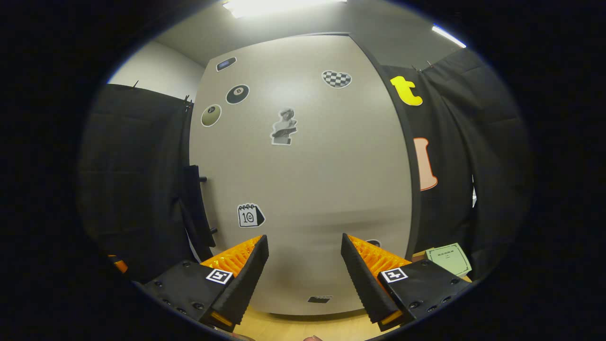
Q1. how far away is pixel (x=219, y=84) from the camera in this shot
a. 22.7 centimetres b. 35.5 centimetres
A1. a

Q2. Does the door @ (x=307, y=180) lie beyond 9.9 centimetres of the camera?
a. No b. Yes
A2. b

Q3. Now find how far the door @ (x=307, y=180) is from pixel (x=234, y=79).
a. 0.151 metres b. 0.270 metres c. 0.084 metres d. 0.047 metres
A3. b

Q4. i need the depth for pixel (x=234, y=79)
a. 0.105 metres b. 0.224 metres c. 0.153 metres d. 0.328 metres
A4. b

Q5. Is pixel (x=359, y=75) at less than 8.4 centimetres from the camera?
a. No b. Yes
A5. a

